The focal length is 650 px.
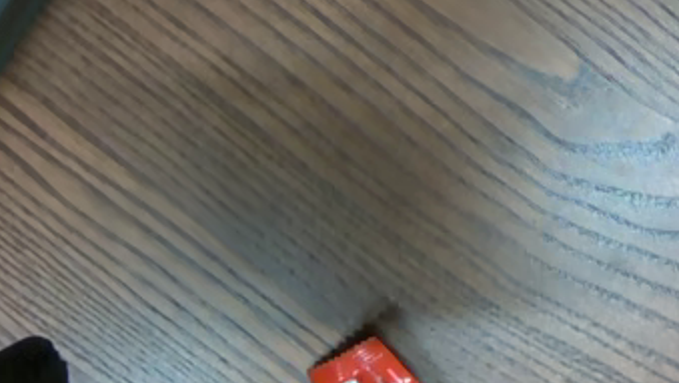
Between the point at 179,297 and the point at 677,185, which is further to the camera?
the point at 179,297

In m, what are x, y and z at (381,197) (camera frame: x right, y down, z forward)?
(0.015, 0.002, 0.220)

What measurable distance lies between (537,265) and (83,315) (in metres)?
0.159

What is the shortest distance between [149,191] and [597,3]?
16.3 centimetres

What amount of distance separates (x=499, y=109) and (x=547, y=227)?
0.043 metres

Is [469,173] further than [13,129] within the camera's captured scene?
No

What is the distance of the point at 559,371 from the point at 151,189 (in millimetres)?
153

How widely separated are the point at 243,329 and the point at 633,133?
148mm

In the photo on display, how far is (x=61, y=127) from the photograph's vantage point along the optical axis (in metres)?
0.232

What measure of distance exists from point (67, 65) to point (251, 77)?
6.4 centimetres

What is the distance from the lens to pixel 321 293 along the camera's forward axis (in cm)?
22.8

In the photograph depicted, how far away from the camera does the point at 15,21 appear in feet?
0.693

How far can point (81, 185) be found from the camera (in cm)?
23.4

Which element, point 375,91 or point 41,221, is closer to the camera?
point 375,91

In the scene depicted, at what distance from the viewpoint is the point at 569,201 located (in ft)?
0.691

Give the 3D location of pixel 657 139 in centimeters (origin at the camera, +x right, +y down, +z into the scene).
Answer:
(10.4, -1.7, 20.3)

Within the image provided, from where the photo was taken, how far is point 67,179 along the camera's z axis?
0.234 m

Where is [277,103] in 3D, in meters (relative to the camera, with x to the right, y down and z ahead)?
(-0.020, -0.030, 0.220)

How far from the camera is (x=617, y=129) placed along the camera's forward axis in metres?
0.205

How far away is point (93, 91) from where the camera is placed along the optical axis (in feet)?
0.748

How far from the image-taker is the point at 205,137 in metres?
0.225
